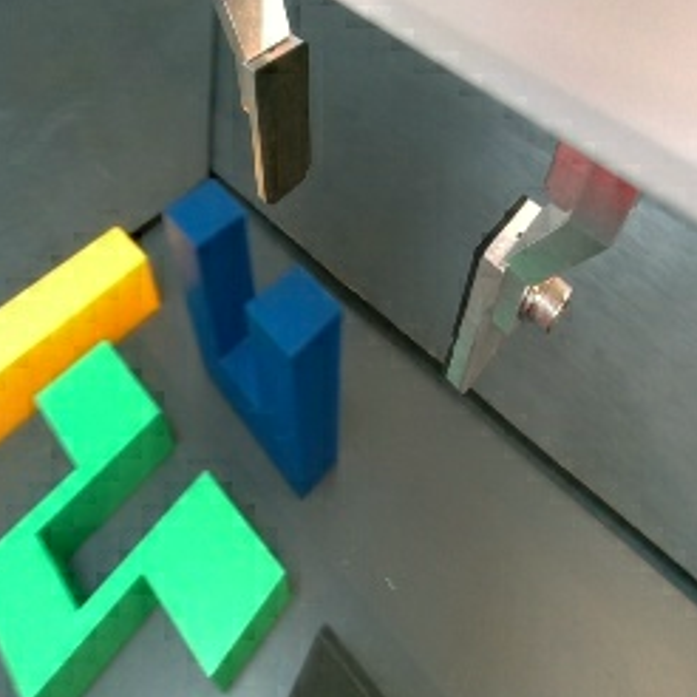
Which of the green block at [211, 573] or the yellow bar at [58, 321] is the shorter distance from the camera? Closer: the green block
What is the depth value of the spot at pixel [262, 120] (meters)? Roughly 0.131 m from the viewpoint.
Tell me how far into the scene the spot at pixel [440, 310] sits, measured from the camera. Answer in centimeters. 29.7 cm.
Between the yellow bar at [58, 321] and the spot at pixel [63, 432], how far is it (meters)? They're about 0.060 m apart.
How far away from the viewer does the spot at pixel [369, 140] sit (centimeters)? Approximately 32.3 cm.
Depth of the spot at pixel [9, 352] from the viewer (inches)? The spot at pixel [9, 352] sits about 10.0 in away.
